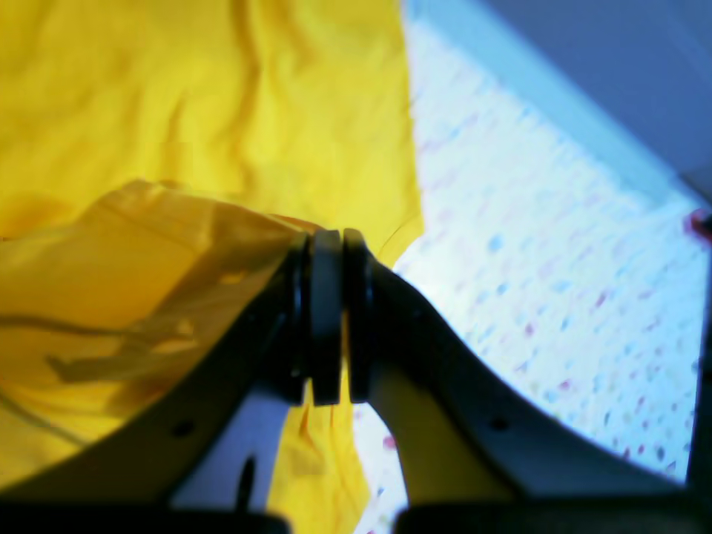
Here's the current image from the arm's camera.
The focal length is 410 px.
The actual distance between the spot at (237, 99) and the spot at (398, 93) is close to 13 centimetres.
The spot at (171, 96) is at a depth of 25 centimetres.
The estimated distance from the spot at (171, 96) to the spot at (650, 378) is 50 centimetres.
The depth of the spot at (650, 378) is 42 centimetres.
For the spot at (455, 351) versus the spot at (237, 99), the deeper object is the spot at (237, 99).
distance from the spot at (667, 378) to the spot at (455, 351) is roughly 48 centimetres
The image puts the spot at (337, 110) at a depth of 30 centimetres.
